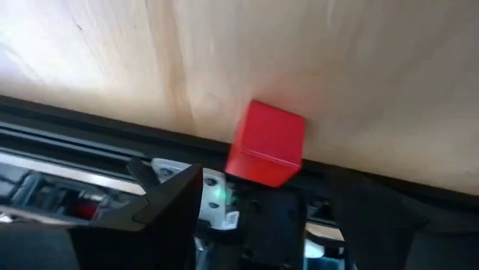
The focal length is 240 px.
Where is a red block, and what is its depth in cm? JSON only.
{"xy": [266, 147], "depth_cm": 11.0}
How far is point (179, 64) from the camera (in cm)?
11.1
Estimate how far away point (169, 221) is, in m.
0.071
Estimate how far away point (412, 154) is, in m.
0.131
